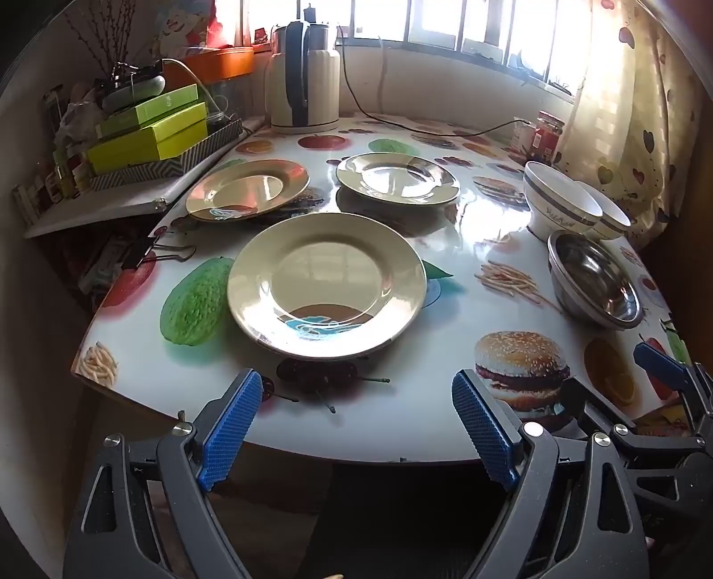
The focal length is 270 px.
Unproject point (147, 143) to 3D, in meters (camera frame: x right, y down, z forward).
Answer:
(-0.350, -0.262, 0.305)

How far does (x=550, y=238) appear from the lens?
8.21 inches

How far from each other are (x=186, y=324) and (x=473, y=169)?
0.45 metres

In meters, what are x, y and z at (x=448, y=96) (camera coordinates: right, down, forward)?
(0.255, -0.545, 0.559)

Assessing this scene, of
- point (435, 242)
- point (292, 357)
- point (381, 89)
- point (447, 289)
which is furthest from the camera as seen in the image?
point (381, 89)

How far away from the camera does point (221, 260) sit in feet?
0.74

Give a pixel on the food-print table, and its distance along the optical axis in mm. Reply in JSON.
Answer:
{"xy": [415, 428], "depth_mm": 142}

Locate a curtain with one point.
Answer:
(633, 112)

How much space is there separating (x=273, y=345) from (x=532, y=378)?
7.04 inches

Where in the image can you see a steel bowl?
(595, 279)

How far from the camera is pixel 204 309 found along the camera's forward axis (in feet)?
0.62

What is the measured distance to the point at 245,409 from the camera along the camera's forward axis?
92mm

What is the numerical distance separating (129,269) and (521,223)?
459mm

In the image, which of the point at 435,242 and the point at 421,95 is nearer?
the point at 435,242

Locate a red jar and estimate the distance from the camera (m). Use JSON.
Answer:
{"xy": [548, 132], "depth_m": 0.395}

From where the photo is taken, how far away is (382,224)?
0.24m

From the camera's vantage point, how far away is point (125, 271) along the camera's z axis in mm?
214

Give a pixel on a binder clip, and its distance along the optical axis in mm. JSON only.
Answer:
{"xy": [152, 254], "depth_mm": 230}

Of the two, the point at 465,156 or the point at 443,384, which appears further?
the point at 465,156

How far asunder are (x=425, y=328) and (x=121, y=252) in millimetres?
801

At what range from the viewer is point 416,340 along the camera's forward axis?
7.12 inches

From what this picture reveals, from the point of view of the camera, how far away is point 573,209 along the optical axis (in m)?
0.20

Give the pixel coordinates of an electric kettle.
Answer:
[305, 89]
